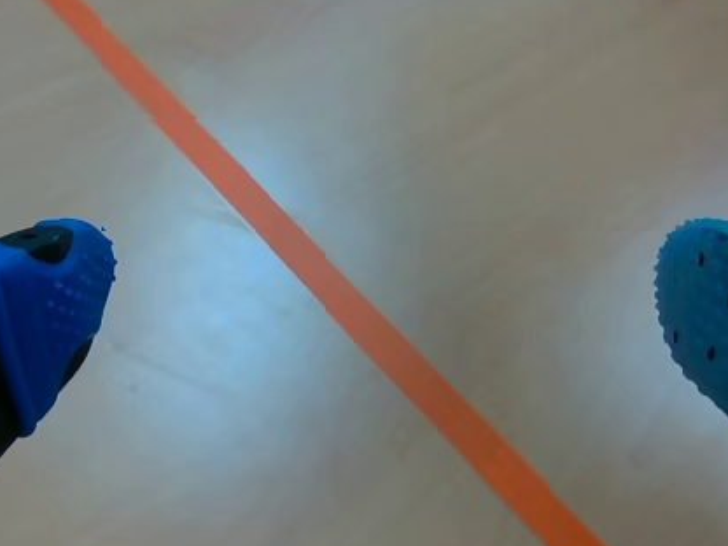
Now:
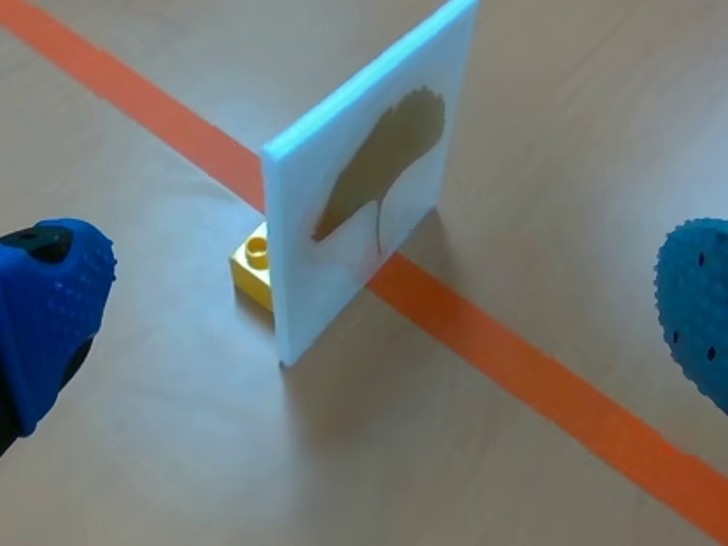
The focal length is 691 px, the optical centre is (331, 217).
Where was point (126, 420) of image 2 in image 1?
[135, 381]
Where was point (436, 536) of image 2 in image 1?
[347, 511]
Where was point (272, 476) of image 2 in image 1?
[235, 443]
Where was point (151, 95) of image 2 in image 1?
[200, 135]
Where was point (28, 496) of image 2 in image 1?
[53, 420]
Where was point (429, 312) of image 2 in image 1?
[379, 346]
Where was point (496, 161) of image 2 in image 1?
[458, 241]
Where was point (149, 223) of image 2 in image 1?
[180, 235]
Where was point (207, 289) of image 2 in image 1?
[214, 295]
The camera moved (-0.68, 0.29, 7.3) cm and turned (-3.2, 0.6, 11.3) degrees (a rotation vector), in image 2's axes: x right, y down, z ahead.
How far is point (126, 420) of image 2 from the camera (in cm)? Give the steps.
Match in image 1: (135, 381)
Lens distortion: small
Without the rotation = (135, 381) rotated by (3.2, -0.6, -11.3) degrees = (162, 377)
Shift in y = 377 − 420 = -43 px
Pixels from centre = 377 − 217 = 160 px
Depth = (focal length × move down − pixels from centre × move ahead) ÷ shift = (691 × 0.29 − 160 × 7.3) ÷ (-43) = (200.39 − 1168) ÷ (-43) = -967.61 ÷ (-43) = 22.5 cm
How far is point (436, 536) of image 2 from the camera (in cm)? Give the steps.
Match in image 1: (347, 511)
Lens distortion: small
Without the rotation = (347, 511) rotated by (3.2, -0.6, -11.3) degrees = (392, 459)
Shift in y = 459 − 536 = -77 px
Pixels from centre = 459 − 217 = 242 px
Depth = (focal length × move down − pixels from centre × move ahead) ÷ shift = (691 × 0.29 − 242 × 7.3) ÷ (-77) = (200.39 − 1766.6) ÷ (-77) = -1566.21 ÷ (-77) = 20.3 cm
